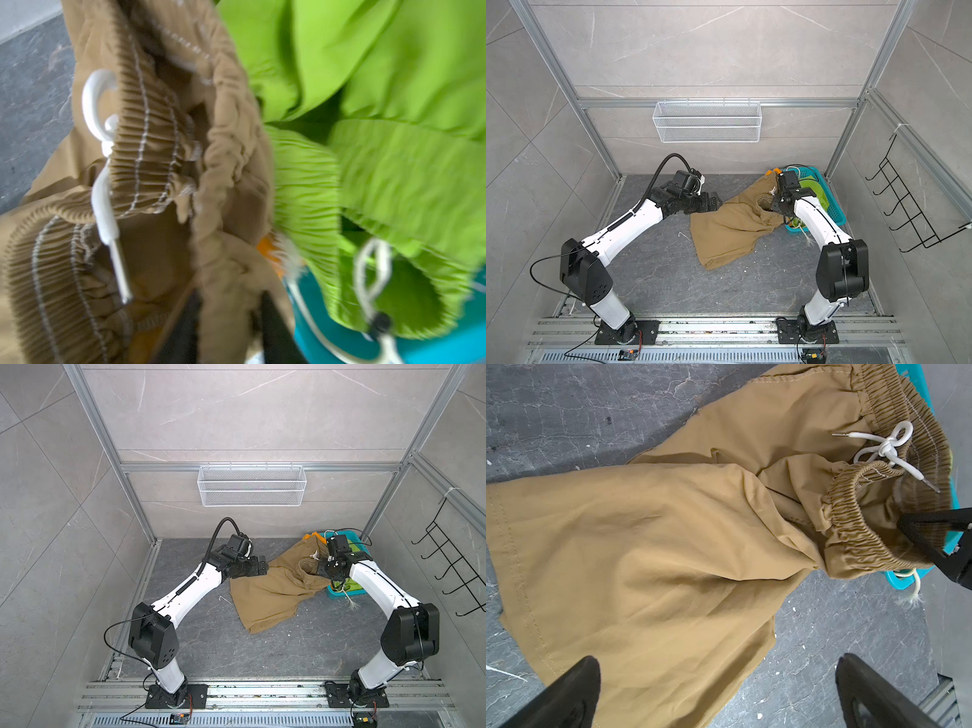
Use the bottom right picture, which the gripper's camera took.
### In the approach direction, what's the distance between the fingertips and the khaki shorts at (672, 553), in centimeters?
16.6

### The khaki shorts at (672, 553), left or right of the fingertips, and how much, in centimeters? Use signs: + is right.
-4.7

